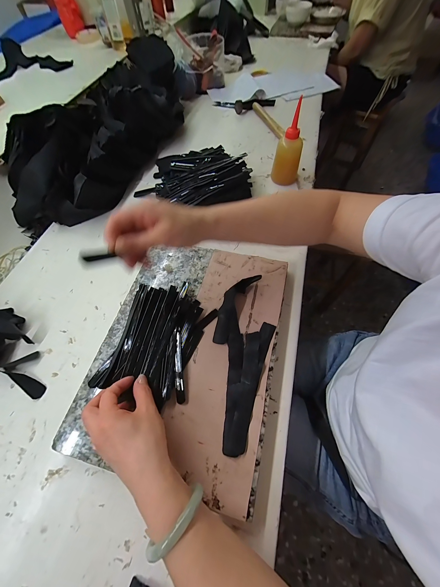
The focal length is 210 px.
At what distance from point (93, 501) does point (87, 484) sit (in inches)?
0.82

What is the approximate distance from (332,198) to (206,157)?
0.372m

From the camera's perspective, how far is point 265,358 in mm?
331

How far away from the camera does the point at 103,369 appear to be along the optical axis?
1.096 ft

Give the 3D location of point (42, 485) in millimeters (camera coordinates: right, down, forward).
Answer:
(-243, 263, 293)

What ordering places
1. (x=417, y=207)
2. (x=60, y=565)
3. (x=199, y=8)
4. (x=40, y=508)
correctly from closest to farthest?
(x=417, y=207), (x=60, y=565), (x=40, y=508), (x=199, y=8)

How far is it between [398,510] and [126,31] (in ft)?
4.252

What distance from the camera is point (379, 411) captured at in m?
0.251

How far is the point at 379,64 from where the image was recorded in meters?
1.100

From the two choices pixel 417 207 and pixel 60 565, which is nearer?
pixel 417 207

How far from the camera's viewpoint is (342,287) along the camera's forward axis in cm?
108.5

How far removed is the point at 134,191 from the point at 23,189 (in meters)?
0.239

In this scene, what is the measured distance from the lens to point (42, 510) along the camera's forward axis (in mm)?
281

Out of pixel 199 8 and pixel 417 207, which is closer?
pixel 417 207

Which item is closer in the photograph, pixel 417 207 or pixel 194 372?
pixel 417 207

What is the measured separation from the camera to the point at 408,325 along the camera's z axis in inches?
9.12

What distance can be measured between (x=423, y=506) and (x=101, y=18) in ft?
4.512

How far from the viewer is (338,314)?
1.135 metres

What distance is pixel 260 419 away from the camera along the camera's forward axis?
0.294 meters

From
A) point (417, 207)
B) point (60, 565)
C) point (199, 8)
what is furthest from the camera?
point (199, 8)

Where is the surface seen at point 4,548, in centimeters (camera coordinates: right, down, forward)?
(-26.8, 31.7, 26.7)

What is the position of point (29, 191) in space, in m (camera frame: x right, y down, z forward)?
(-0.434, -0.233, 0.489)

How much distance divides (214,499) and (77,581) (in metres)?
0.183
